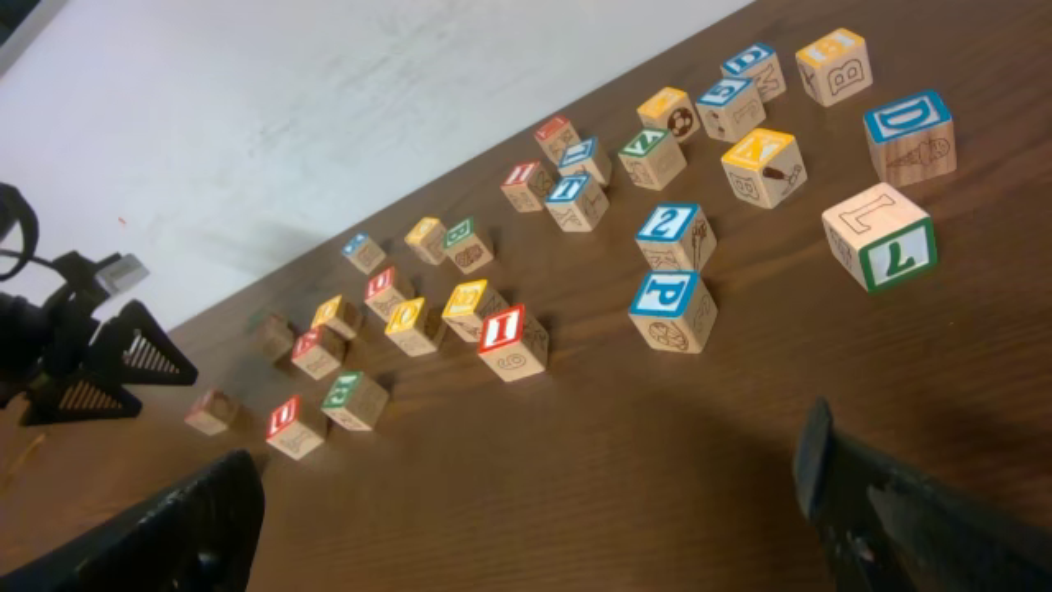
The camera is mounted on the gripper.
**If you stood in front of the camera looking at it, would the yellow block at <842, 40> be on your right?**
no

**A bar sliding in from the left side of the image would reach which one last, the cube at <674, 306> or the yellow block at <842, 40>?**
the yellow block

